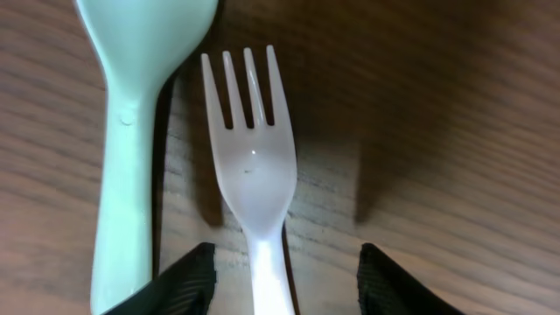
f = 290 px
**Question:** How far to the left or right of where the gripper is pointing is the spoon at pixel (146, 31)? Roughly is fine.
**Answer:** 3 cm left, approximately.

